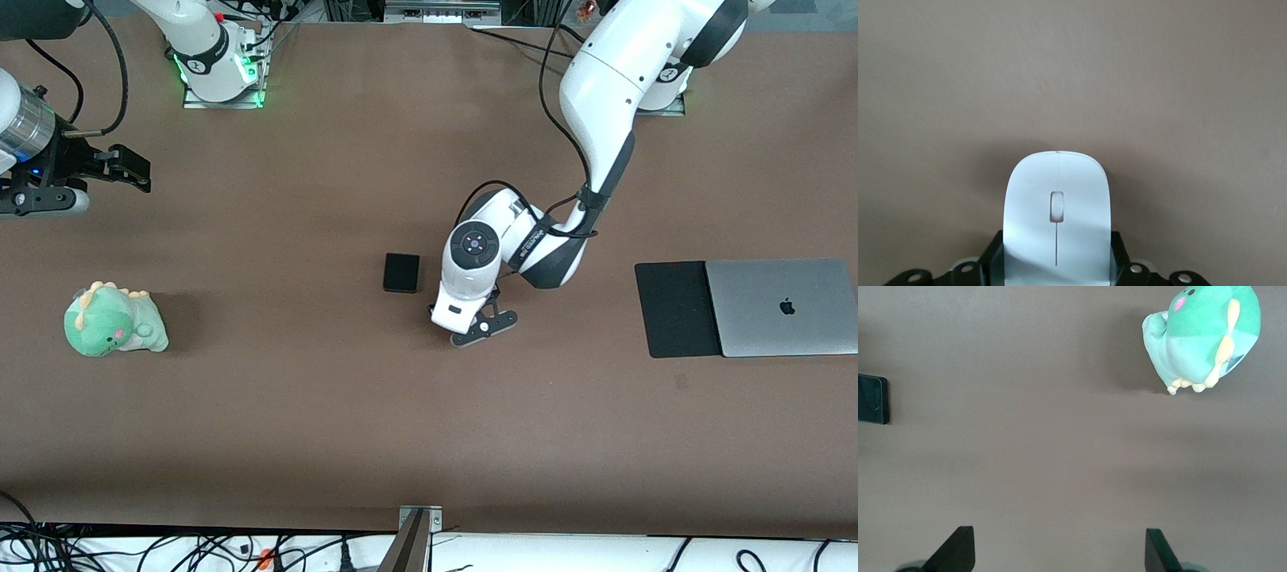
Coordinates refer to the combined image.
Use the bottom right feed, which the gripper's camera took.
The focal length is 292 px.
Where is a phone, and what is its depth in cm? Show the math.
Location: (865, 398)
Edges: (865, 374), (865, 421)
Span in the image = 421 - 374 = 47 px
Physical span ≈ 8.4 cm
Depth = focal length * physical span / span in the image = 292 * 8.4 / 47 = 52.2 cm
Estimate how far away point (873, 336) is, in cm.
49.8
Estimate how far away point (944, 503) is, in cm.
57.8
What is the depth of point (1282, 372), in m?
0.498
